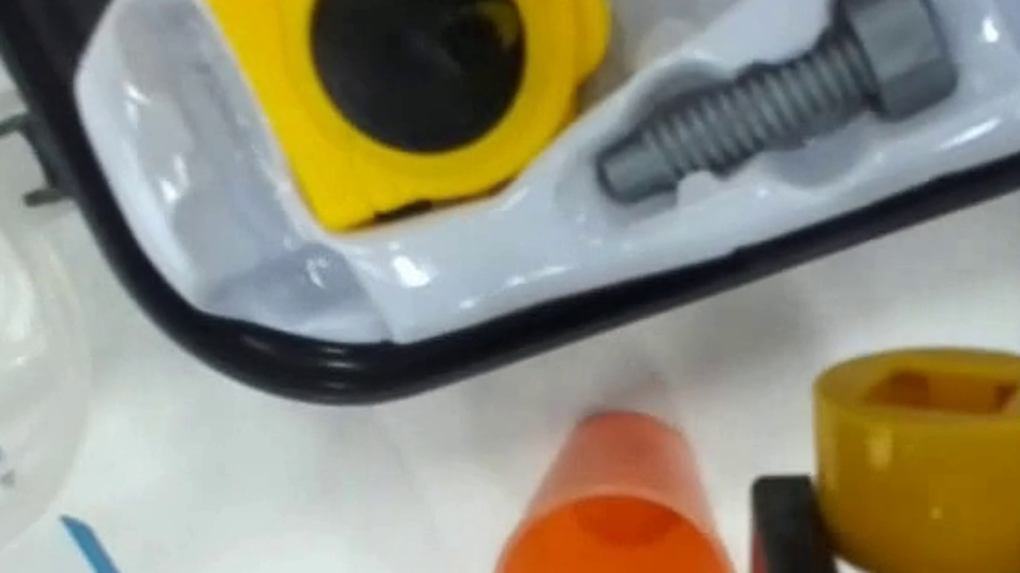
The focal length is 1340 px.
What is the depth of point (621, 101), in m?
0.195
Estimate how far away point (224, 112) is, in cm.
20.4
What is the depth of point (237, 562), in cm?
28.0
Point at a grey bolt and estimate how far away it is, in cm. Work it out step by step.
Location: (786, 90)
Endpoints: (601, 188), (938, 20)
Size in the image = sqrt((938 - 601)^2 + (188 - 20)^2) = 377 px
Physical size ≈ 5.4 cm
Distance from the camera = focal length * physical size / size in the image = 1340 * 5.4 / 377 = 19.2 cm
